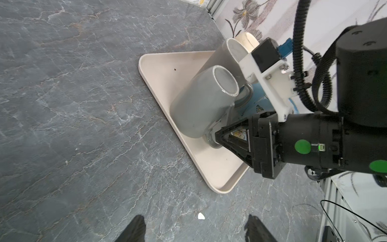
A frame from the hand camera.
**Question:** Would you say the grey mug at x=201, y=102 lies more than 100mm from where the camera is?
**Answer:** Yes

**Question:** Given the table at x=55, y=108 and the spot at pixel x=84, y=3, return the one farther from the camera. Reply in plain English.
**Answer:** My answer is the spot at pixel x=84, y=3.

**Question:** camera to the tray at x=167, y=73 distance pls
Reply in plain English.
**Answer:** Its depth is about 337mm.

